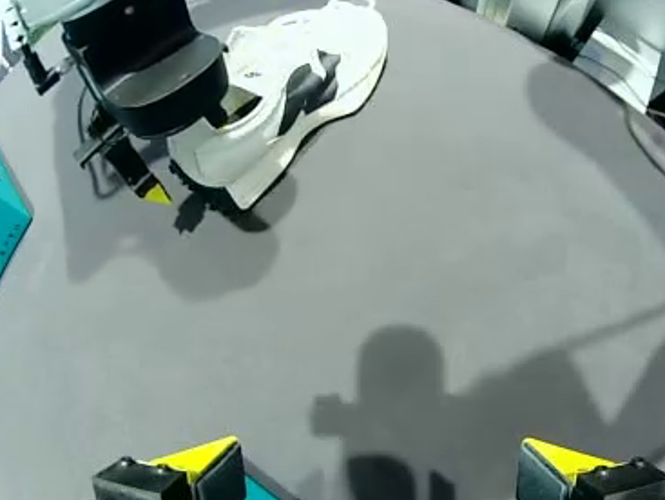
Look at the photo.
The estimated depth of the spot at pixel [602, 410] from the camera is 25.9 cm.
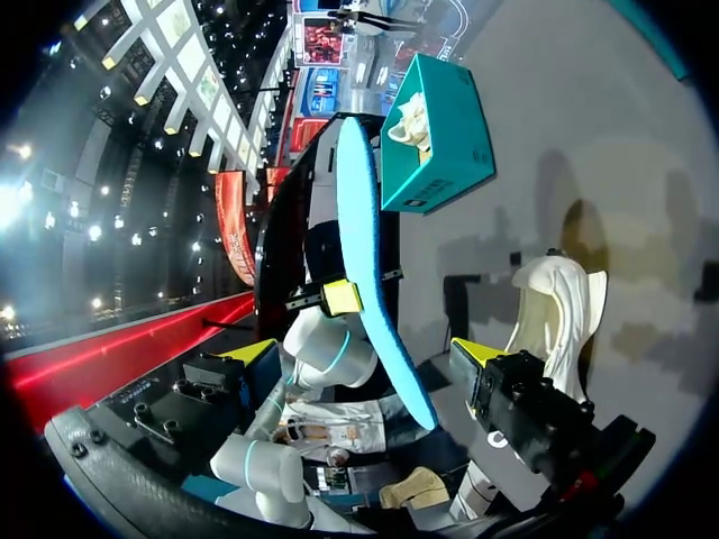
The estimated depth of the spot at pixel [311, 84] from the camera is 573.1 cm.
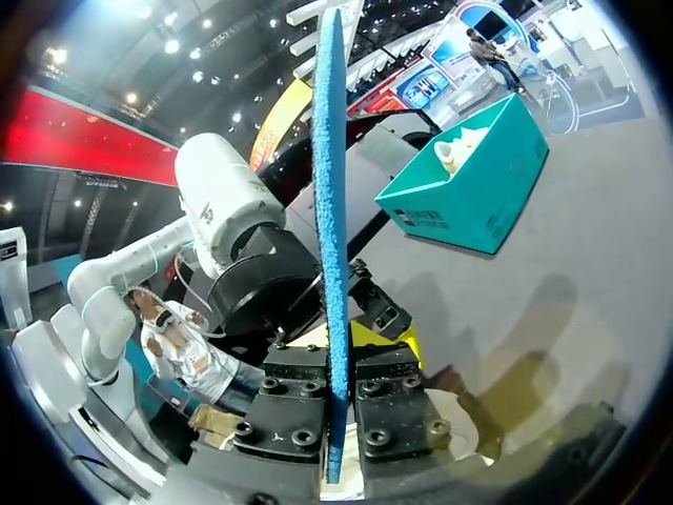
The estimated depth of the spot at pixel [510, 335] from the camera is 17.5 cm.
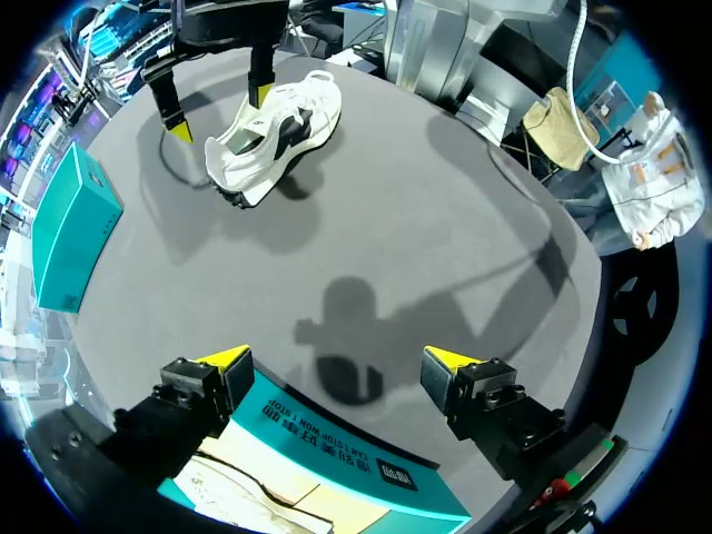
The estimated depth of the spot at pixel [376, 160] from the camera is 36.7 cm.
